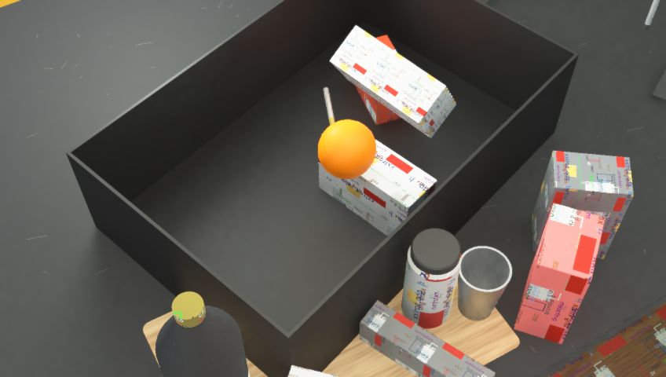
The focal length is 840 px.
Question: Which object, the spot at <261, 102> or the cup at <484, 276>, has more distance to the camera?
Answer: The spot at <261, 102>

Question: Estimate the extra distance from the camera to the spot at <345, 102> compared with the box at <560, 272>. (in cm)
Answer: Approx. 38.0 cm

Question: Is the spot at <305, 150> located more distant from the camera compared to the jar at <431, 277>?
Answer: Yes

Question: Of the spot at <294, 356> and the spot at <287, 286>, which lies nearer to the camera?
Answer: The spot at <294, 356>

